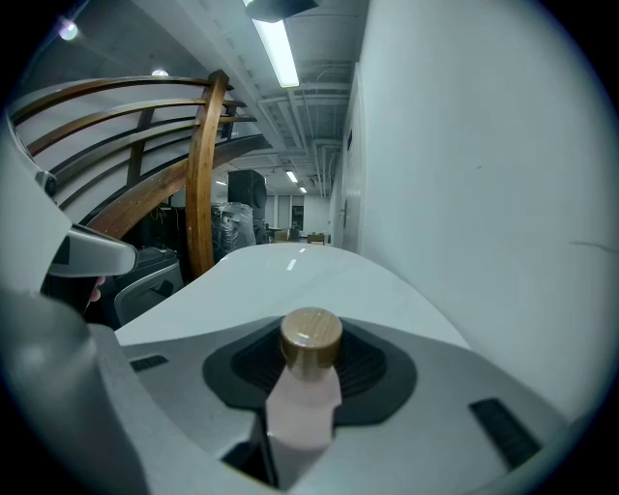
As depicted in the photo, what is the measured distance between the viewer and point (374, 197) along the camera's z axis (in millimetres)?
604

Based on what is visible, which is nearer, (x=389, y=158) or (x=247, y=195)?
(x=389, y=158)

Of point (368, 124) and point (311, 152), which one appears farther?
point (311, 152)

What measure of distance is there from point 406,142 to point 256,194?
2220mm

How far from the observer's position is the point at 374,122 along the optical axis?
1.741 feet

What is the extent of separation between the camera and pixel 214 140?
2.892 ft

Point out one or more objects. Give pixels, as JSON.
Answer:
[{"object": "round wooden cap", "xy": [309, 372]}]

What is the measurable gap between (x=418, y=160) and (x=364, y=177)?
507mm

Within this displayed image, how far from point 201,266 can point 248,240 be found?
28.88 inches

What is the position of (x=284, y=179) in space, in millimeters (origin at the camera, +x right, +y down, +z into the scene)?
(-604, -1691, 3369)

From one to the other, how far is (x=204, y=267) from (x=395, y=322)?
123.1cm

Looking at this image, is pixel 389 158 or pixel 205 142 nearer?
pixel 389 158

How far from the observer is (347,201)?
1419 millimetres

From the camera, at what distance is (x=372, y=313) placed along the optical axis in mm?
185

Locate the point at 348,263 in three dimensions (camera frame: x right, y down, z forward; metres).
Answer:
(0.130, 0.049, 0.479)

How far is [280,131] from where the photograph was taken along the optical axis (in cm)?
202.5

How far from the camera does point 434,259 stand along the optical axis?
0.772ft

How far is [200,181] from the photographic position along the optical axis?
33.75 inches
